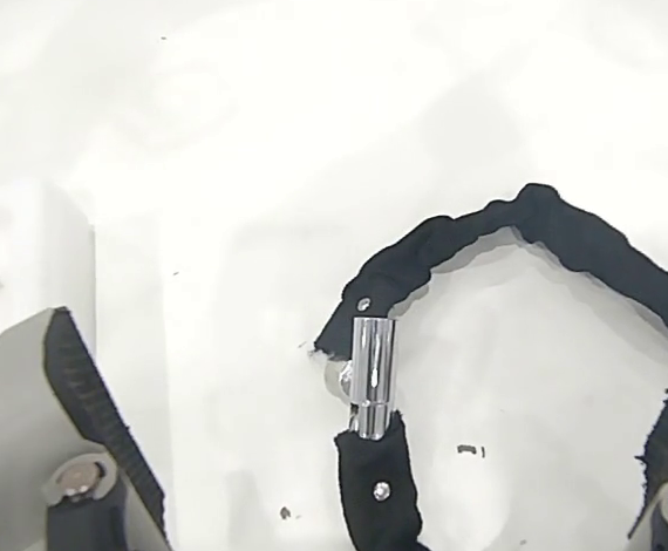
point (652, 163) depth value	29 cm
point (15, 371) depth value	9 cm
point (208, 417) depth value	25 cm
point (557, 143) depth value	30 cm
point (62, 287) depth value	27 cm
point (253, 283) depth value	29 cm
